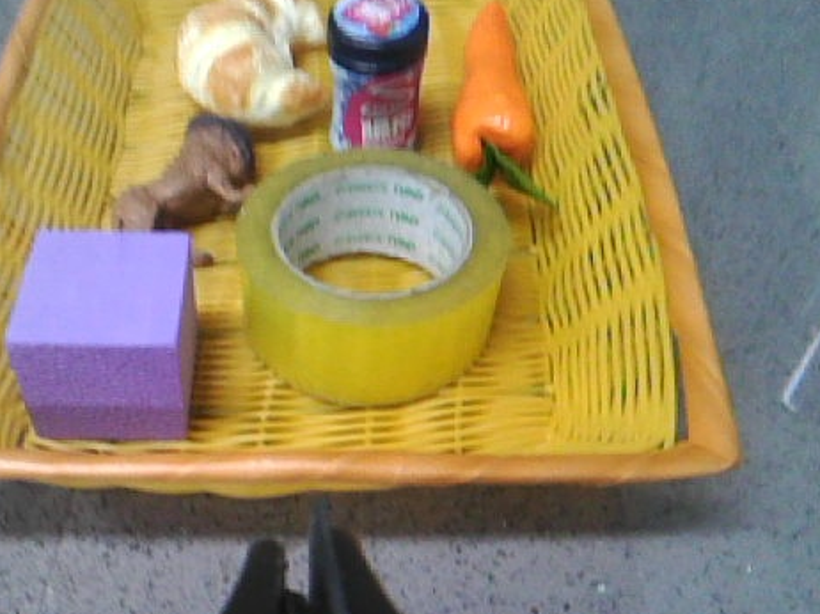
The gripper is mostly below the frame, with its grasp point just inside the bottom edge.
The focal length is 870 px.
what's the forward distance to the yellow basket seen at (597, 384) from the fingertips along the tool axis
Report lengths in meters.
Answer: 0.212 meters.
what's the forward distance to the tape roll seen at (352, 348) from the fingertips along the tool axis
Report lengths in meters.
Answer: 0.212 meters.
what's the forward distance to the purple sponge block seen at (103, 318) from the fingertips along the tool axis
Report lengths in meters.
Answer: 0.196 meters.
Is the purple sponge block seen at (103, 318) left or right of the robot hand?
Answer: Left.
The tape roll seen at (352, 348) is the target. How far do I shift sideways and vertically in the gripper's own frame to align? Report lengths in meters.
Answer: Right: 0.019 meters, down: 0.039 meters.
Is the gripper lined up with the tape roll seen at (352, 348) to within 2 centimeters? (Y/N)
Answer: N.
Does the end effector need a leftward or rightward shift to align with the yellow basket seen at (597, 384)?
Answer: Right.
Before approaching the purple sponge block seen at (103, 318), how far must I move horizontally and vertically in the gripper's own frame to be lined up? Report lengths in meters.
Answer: Left: 0.070 meters, down: 0.022 meters.
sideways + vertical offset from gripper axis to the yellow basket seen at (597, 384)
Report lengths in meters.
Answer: Right: 0.112 meters, down: 0.053 meters.
